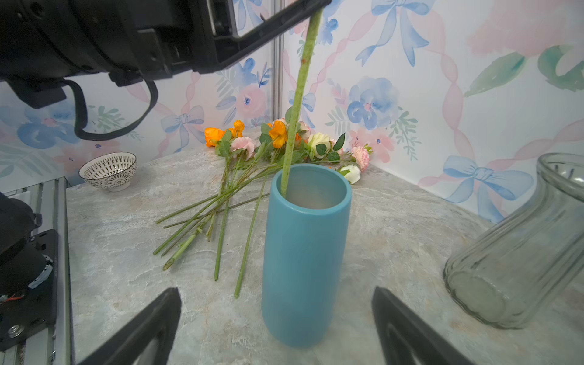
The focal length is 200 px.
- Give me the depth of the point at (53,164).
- 0.523 m
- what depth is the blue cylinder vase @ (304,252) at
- 0.174 m
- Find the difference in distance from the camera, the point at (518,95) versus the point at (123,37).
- 0.273 m
